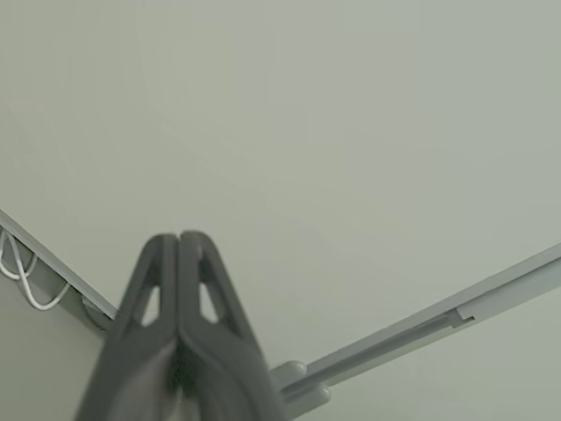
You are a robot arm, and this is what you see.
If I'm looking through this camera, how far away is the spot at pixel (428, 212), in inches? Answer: 31.8 in
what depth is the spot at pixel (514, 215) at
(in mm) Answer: 823 mm
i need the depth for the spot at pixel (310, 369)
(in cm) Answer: 96.3 cm
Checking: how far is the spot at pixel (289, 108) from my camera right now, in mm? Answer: 702 mm
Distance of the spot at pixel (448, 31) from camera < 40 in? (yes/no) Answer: Yes
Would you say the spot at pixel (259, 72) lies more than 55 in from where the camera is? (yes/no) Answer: No
